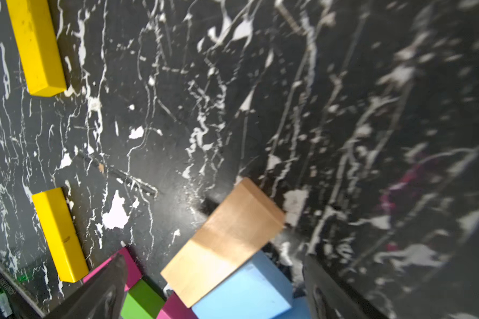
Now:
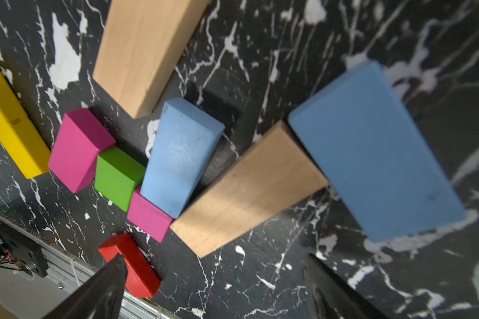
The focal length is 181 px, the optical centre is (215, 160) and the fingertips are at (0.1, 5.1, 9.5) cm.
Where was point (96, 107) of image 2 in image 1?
[131, 248]
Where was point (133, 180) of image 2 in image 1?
[153, 318]
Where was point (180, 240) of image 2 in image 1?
out of view
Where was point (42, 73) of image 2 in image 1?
[96, 214]
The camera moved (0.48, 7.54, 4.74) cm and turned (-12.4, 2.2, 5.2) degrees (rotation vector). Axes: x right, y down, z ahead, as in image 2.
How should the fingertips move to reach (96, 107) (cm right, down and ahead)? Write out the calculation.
Same point in image 1: (131, 248)
Lens distortion: small, but non-square pixels can throw off triangulation
Depth ≈ 11.9 cm
Right of the camera ≈ -7.8 cm
Down from the camera ≈ -3.3 cm
From the fingertips = (right, down, depth) − fingertips = (-7.8, -3.3, 11.9) − (0.1, 5.1, 9.5) = (-7.9, -8.4, 2.4) cm
Between the fingers? no
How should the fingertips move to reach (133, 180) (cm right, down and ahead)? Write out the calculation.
Same point in image 1: (153, 318)
Lens distortion: small, but non-square pixels can throw off triangulation
Depth ≈ 11.5 cm
Right of the camera = (x − centre x) × depth ÷ focal length = (133 − 215) × 11.5 ÷ 181 = -5.2 cm
Down from the camera = (y − centre y) × depth ÷ focal length = (180 − 160) × 11.5 ÷ 181 = 1.3 cm
From the fingertips = (right, down, depth) − fingertips = (-5.2, 1.3, 11.5) − (0.1, 5.1, 9.5) = (-5.3, -3.8, 2.0) cm
Between the fingers? no
